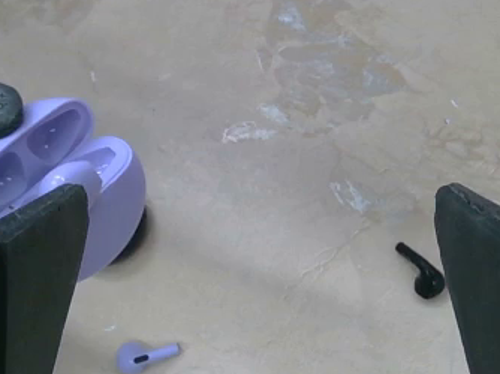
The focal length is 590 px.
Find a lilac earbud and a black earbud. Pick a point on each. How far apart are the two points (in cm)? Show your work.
Lilac earbud: at (132, 358), depth ≈ 30.0 cm
Black earbud: at (428, 283), depth ≈ 29.7 cm
Difference across the image ≈ 15.6 cm
Depth difference = 30.0 - 29.7 = 0.3 cm
Distance = √(difference across the image² + depth difference²) = √(15.6² + 0.3²) = 15.6 cm
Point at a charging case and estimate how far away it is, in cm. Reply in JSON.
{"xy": [53, 150], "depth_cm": 17.8}
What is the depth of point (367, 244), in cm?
31.9
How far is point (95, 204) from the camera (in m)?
0.170
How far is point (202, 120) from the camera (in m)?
0.369
